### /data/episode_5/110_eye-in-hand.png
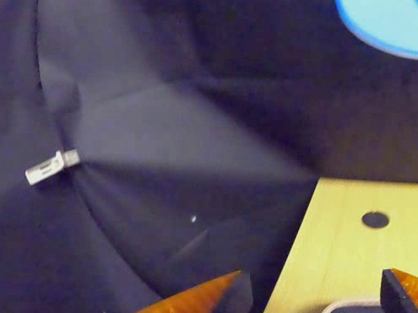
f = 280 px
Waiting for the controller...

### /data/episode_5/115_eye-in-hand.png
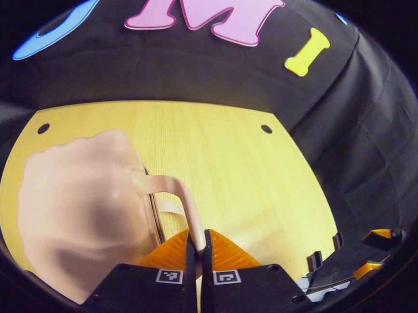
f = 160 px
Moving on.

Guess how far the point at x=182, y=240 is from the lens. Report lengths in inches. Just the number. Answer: 4.2
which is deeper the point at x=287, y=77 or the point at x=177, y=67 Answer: point at x=287, y=77
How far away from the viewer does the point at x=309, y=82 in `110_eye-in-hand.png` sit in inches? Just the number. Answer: 13.4
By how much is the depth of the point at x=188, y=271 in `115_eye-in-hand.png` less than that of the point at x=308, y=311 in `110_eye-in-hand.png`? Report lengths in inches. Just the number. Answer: 7.0
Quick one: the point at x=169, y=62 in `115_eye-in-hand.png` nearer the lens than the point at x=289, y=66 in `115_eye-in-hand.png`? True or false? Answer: True.
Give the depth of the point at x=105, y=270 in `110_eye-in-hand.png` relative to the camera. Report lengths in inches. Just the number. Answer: 16.7
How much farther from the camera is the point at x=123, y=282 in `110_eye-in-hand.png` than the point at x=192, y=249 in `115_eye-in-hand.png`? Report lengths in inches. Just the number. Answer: 13.7
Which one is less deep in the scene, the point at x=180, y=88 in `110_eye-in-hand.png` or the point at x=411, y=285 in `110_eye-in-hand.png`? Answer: point at x=411, y=285 in `110_eye-in-hand.png`
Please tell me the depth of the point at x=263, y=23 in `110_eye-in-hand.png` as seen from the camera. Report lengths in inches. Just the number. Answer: 12.3
